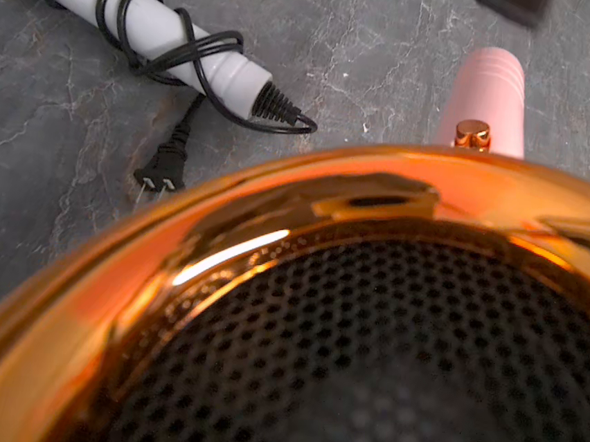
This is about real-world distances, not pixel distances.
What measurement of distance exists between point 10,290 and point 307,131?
0.192 m

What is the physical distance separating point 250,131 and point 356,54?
115 mm

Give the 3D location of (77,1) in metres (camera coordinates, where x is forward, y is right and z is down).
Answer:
(0.303, -0.128, -0.127)

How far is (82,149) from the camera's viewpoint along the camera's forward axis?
0.324 m

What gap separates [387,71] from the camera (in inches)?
15.14

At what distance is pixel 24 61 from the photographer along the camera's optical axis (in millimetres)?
333

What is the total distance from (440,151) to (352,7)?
0.353 meters

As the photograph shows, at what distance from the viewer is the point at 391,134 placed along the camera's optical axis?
36.7cm

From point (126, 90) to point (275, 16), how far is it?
12.7 cm

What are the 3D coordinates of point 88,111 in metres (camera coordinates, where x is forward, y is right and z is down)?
(0.331, -0.129, -0.070)

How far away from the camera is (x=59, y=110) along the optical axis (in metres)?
0.328

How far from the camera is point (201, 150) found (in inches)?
13.27

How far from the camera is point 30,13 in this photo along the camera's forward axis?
13.49 inches

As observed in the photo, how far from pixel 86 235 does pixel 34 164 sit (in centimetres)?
5.2

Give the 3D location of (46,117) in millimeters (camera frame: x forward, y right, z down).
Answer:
(325, -150, -64)

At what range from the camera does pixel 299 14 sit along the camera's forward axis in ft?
1.258

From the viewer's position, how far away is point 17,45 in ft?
1.100
